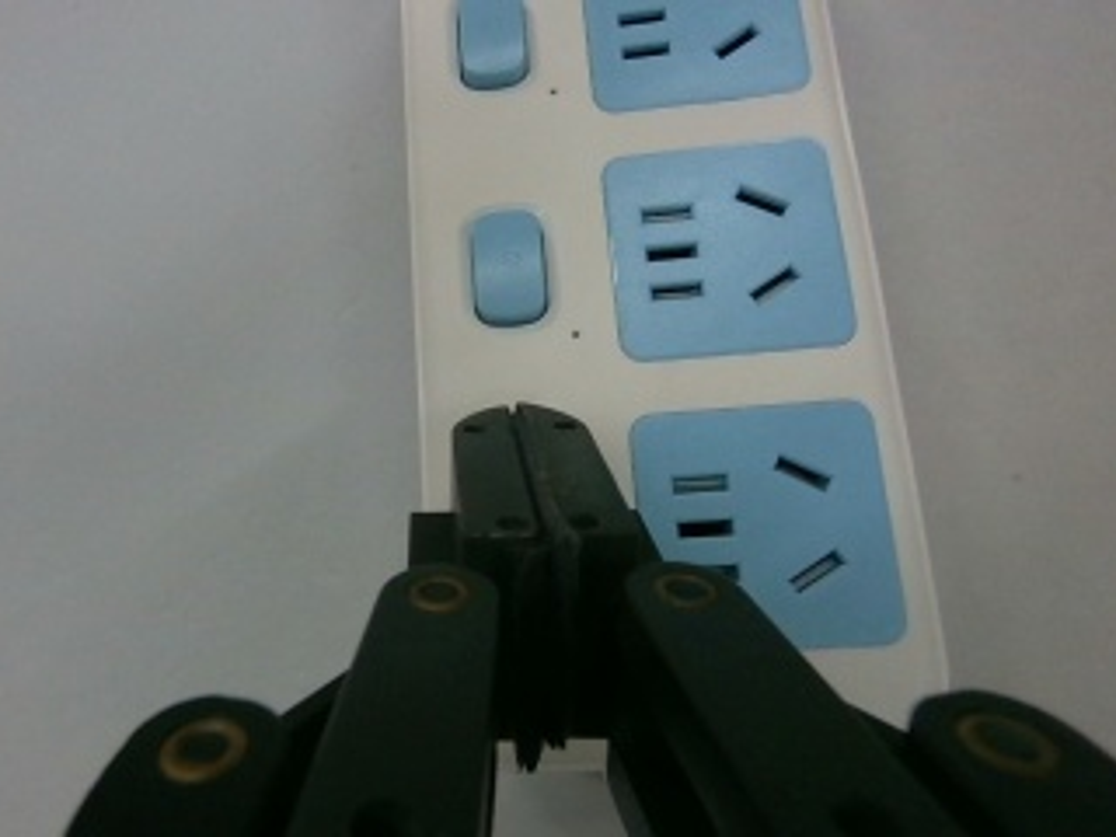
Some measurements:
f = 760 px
What's the depth to the blue sockets, in inches?
4.6 inches.
would one of the blue sockets be more than 3 inches across
No.
